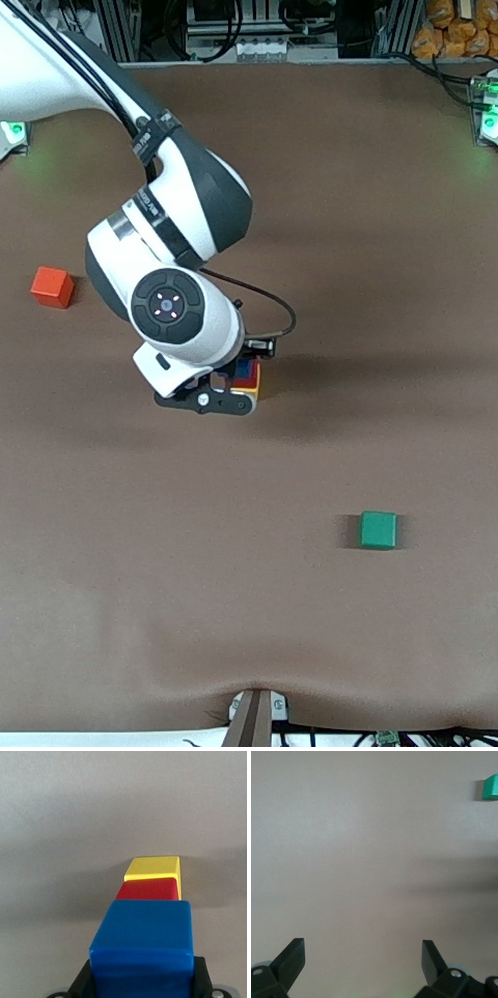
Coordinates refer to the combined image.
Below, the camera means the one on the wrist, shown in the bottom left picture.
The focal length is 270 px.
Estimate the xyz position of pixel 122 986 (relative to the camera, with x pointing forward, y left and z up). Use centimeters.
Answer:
(13.7, 0.0, -5.5)

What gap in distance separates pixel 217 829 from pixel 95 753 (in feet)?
0.456

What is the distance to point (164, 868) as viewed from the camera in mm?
255

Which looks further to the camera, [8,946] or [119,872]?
[8,946]

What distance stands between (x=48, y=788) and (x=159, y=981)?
22.8cm

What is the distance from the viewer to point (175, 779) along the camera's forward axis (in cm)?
25.6

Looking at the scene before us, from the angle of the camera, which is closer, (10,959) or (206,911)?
(206,911)

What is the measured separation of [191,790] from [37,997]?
359 mm

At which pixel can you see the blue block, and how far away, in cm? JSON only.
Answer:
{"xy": [142, 953], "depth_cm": 13.0}

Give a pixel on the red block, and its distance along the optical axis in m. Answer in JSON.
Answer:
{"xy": [148, 890], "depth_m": 0.227}

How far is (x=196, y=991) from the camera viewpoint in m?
0.124

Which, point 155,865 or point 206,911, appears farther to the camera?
point 206,911

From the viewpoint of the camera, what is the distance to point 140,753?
25.4 centimetres

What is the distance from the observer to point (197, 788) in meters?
0.254

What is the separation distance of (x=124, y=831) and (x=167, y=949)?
17.9 centimetres

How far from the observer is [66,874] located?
32.4 centimetres

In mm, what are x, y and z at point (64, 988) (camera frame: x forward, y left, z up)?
(399, 81, -159)

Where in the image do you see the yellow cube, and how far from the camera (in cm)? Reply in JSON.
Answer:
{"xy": [152, 867], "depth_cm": 26.3}

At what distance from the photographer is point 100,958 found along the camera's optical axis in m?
0.135

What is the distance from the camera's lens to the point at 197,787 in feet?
0.835
